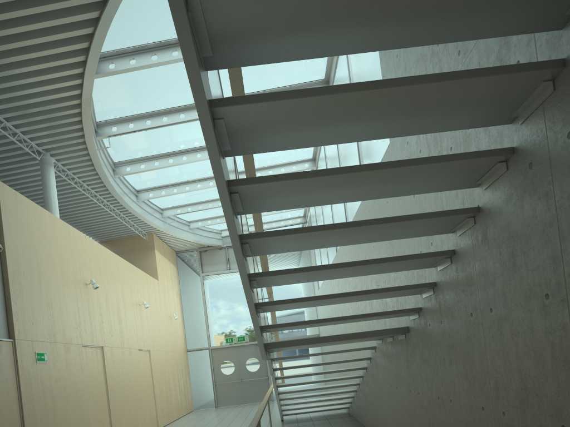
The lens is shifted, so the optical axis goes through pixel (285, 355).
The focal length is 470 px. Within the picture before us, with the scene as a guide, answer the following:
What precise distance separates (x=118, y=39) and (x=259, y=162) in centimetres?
529

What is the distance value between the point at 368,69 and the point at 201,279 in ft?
39.2

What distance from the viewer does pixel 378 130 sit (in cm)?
238

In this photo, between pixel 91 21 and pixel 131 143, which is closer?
pixel 91 21

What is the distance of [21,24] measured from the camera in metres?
5.07

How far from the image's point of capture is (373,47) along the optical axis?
197 centimetres

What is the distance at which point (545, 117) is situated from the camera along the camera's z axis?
2.18 metres

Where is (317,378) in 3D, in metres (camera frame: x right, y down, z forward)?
(1.13, 0.83, 16.74)

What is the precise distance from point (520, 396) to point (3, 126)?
7.72 m

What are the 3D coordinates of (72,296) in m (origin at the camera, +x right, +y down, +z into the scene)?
(-3.53, -0.97, 7.84)

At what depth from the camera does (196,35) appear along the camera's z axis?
5.74 feet

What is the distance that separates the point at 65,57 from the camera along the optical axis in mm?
5719

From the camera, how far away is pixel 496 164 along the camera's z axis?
260 centimetres

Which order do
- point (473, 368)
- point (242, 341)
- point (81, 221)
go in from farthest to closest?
point (242, 341), point (81, 221), point (473, 368)

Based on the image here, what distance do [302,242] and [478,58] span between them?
1.46 metres

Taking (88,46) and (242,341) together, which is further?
(242,341)

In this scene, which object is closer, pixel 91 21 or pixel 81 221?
pixel 91 21

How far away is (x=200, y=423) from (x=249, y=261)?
28.5 feet

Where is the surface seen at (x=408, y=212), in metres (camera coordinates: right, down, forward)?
(1.16, -1.35, 4.47)

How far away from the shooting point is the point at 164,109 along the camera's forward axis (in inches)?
322

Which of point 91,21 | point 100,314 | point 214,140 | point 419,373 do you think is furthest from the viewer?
point 100,314

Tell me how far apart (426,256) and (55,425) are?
573 cm

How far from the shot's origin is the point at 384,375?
6432 millimetres
